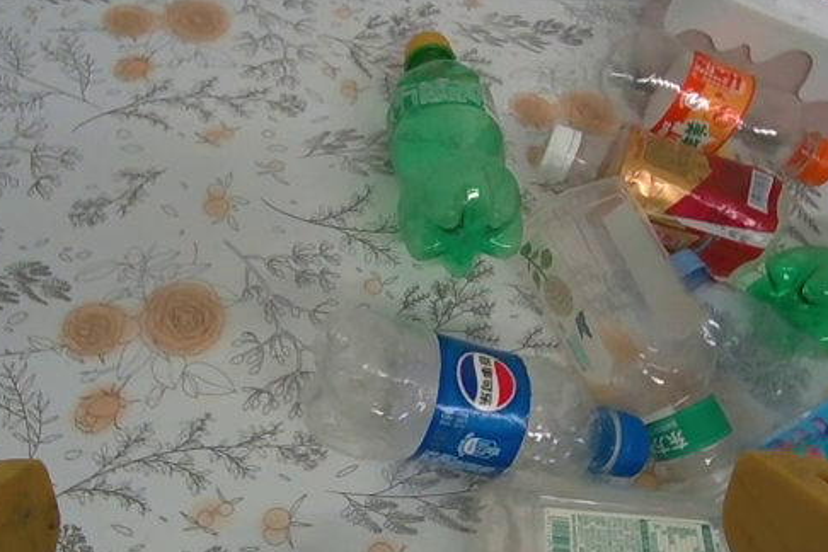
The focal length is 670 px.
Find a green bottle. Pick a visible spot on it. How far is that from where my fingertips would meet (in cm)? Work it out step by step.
Where the fingertips would meet: at (389, 490), depth ≈ 9.3 cm
Green bottle: at (460, 213), depth ≈ 31.7 cm
Ahead = object depth - fingertip depth = 31.7 - 9.3 = 22.4 cm
Right of the fingertips ≈ 3.8 cm
Down from the fingertips ≈ -4.7 cm
Straight-line distance = √(ahead² + right² + down²) = √(22.4² + 3.8² + (-4.7)²) = 23.2 cm
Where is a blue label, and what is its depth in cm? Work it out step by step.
Position in the image: (476, 431)
Edge pixels: (465, 469), (490, 347)
Size in the image = √((490 - 465)² + (469 - 347)²) = 125 px
Physical size ≈ 5.2 cm
Depth = focal length × physical size / size in the image = 670 × 5.2 / 125 = 27.9 cm
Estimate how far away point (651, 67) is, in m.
0.42
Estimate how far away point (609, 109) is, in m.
0.46
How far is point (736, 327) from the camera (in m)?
0.38
